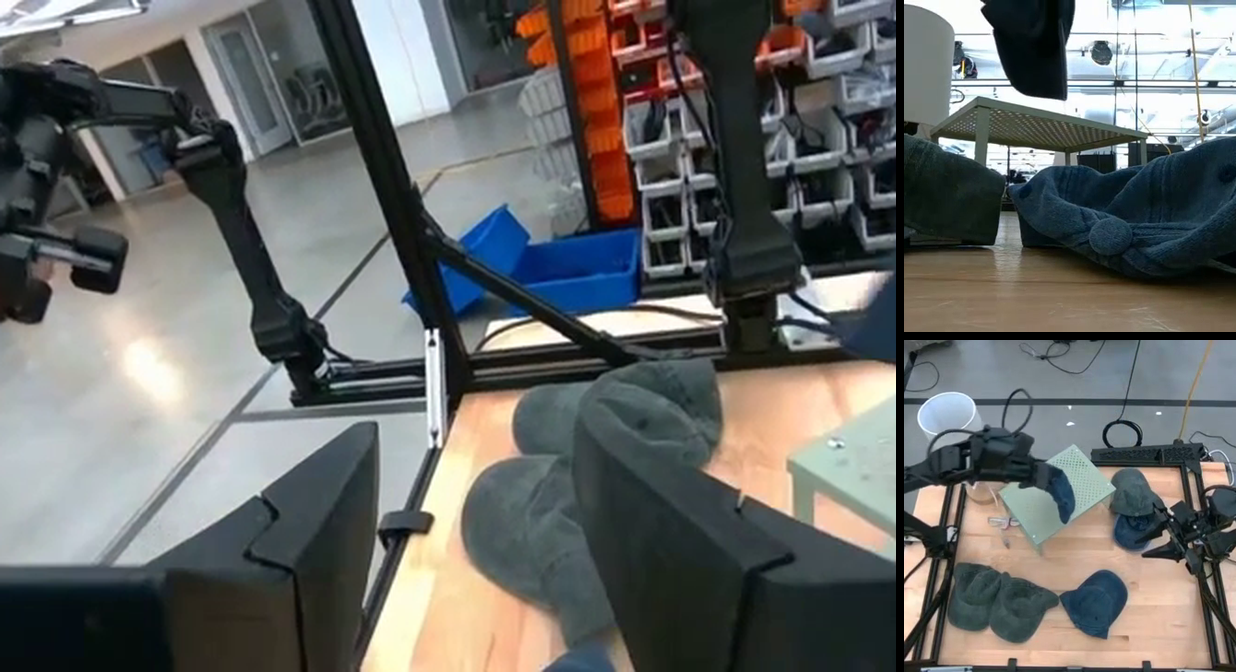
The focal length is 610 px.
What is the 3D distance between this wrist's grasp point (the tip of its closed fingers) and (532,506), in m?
0.462

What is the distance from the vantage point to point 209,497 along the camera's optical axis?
2259 millimetres

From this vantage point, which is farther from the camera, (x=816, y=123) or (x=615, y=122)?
(x=615, y=122)

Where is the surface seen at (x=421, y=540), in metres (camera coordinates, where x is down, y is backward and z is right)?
(0.216, -0.631, -0.029)

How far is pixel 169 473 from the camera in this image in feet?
8.071

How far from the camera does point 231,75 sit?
222.95 inches

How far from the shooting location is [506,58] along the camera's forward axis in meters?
5.856

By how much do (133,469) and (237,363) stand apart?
845 millimetres

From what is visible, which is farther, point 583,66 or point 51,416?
point 51,416

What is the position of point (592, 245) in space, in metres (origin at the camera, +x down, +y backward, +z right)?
(-0.408, -2.749, 0.648)

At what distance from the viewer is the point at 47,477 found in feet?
8.999

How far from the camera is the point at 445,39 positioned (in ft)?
18.834

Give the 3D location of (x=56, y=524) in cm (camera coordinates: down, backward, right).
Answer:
(78.2, -238.6, -163.0)

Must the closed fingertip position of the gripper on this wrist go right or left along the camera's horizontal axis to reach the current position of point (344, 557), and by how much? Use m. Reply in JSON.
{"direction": "left", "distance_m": 0.018}

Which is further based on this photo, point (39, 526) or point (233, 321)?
point (233, 321)

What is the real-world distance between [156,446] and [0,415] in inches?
67.75

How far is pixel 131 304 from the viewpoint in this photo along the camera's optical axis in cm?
462.9

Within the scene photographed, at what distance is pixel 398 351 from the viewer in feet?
9.335

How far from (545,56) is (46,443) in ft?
10.491

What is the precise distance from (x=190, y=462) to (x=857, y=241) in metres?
2.721

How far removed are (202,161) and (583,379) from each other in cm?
53.9

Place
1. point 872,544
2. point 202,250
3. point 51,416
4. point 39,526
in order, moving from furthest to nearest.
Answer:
point 202,250, point 51,416, point 39,526, point 872,544

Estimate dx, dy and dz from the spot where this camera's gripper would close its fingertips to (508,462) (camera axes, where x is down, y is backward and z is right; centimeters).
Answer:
(11.4, -52.8, 5.9)

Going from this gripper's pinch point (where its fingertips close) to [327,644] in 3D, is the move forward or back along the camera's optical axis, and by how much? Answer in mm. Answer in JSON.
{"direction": "back", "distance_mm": 40}

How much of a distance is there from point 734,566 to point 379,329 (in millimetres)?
3081

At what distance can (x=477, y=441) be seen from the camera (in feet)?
2.455

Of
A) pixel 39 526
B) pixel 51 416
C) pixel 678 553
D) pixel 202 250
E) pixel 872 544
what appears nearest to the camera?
pixel 678 553
